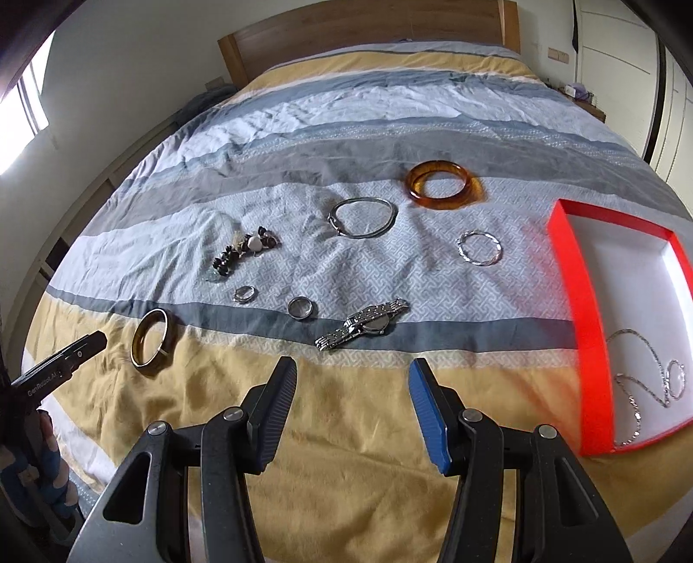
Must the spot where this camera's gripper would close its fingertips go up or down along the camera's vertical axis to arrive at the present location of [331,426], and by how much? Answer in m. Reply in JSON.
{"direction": "down", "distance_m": 0.046}

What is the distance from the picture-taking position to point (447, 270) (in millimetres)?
204

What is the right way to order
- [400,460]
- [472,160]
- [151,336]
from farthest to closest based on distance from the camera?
[472,160] > [151,336] > [400,460]

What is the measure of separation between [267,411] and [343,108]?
650mm

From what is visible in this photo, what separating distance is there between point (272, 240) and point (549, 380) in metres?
0.273

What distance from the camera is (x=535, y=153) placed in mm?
282

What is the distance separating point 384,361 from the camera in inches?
6.86

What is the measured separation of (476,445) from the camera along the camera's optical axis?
0.060m

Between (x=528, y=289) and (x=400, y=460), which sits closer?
(x=400, y=460)

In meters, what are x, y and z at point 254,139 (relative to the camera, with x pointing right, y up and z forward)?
(-0.219, 0.346, 0.492)

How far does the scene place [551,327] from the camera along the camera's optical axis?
0.155 m

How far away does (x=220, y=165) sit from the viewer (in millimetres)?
442

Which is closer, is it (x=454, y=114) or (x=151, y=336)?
(x=151, y=336)

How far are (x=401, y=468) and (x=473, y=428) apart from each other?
89 millimetres

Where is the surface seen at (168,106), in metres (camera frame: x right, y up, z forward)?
(-1.292, 1.323, 1.171)

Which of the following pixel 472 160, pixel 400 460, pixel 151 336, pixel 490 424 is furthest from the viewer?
pixel 472 160

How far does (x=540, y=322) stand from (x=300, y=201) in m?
0.268

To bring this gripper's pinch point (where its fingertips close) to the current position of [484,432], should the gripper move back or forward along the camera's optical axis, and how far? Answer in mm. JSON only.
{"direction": "back", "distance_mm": 64}

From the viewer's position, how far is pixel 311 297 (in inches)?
8.47

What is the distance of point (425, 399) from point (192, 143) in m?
0.964

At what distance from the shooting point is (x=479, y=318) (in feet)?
0.576

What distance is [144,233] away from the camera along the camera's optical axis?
0.357 m

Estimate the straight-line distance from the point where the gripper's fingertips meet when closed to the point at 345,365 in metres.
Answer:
0.050

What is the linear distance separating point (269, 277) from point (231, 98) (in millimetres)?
1425

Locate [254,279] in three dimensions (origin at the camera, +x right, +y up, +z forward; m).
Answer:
(-0.091, 0.014, 0.234)

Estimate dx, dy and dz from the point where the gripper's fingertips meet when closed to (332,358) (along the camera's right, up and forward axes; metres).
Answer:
(-0.015, -0.008, 0.053)

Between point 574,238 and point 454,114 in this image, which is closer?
point 574,238
